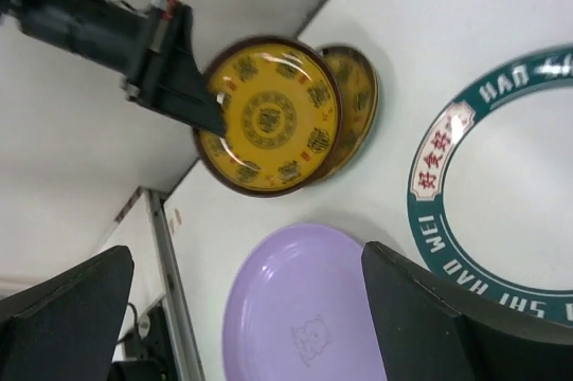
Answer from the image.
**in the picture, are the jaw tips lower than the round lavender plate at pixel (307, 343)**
no

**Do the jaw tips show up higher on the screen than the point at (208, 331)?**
yes

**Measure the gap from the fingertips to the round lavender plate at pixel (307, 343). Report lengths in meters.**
roughly 0.255 meters

